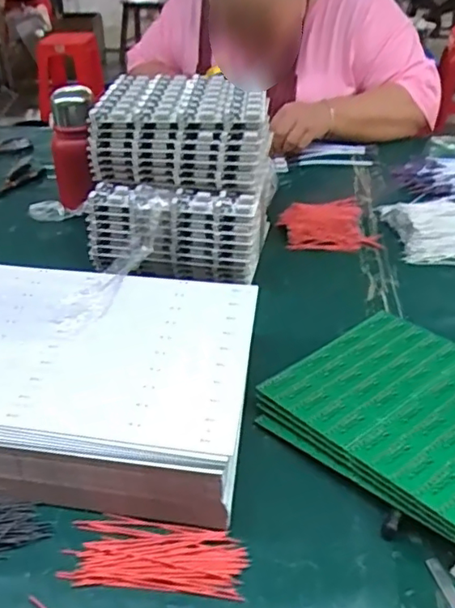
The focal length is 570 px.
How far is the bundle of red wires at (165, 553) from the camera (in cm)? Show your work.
Opposite edges: (64, 551), (247, 567)
Actual size ≈ 14.1 cm
Size in the image = √((247 - 64)² + (567 - 551)²) = 184 px
Depth = focal length · actual size / size in the image = 570 · 14.1 / 184 = 43.7 cm
